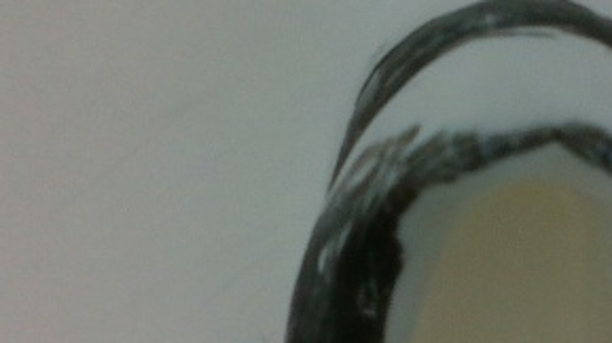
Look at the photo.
Let me know the depth of the shoe at 515,318. Reply in plain English. Answer: 98 millimetres, roughly.
how far away is pixel 242,130 from the shoe at 515,318
Reply in plain English. Answer: approx 118 millimetres
Is pixel 49,41 farther from the camera than pixel 579,335? Write 1 for yes and 0 for no. Answer: 1
Give me the direct distance from pixel 286,172 to pixel 585,269. Reply in plain English. Answer: Around 115 millimetres, point to point.
Tell me the distance from the camera to pixel 585,269. Reply in plain English. Answer: About 98 millimetres from the camera.
What distance is there between pixel 579,335 and pixel 265,187? Reply in plain English. Answer: They're about 117 millimetres apart.
What's the camera's distance to pixel 242,130? Reply in plain English. Answer: It's about 208 millimetres away.
Depth of pixel 286,172 from the viewer? Reply in plain English. Answer: The depth is 207 millimetres.
